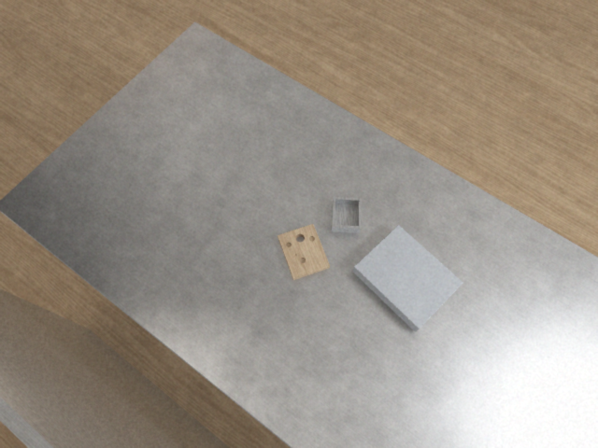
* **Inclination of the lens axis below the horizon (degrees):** 67
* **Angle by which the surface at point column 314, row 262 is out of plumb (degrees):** 90
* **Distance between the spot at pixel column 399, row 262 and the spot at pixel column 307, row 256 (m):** 0.202
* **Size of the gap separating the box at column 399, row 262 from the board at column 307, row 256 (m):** 0.052
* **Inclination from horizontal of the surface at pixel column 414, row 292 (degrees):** 0
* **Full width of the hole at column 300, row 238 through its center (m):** 0.020
